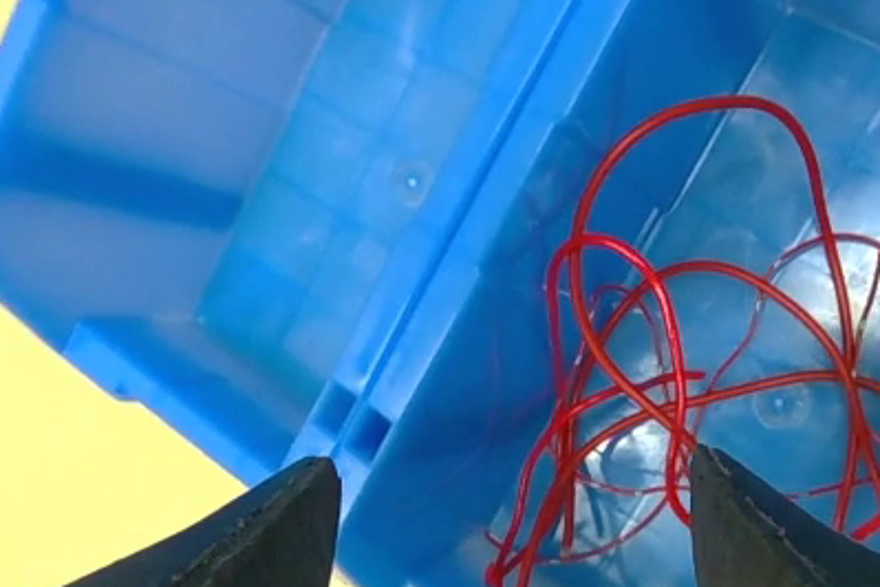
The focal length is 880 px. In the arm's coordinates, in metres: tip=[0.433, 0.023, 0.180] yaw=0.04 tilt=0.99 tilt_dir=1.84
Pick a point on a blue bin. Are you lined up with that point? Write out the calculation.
Blue bin: at (320, 69)
Spot straight below the gripper: (682, 451)
Error right in the image ≈ -0.131 m
Error up in the image ≈ 0.146 m
Image right, in the arm's axes = (cos(yaw), sin(yaw)) = (cos(0.04), sin(0.04)) = (0.999, 0.040)
Image up, in the arm's axes = (-sin(yaw), cos(yaw)) = (-0.040, 0.999)
Move = error right × image right + error up × image up = -0.131 × (0.999, 0.040) + 0.146 × (-0.040, 0.999) = (-0.137, 0.141) m
Target = tip + move = (0.433, 0.023) + (-0.137, 0.141) = (0.296, 0.164) m
Distance to move = √((-0.137)² + 0.141²) = 0.197 m
Lined up (within 0.02 m)? 0.197 ≥ 0.02, so no
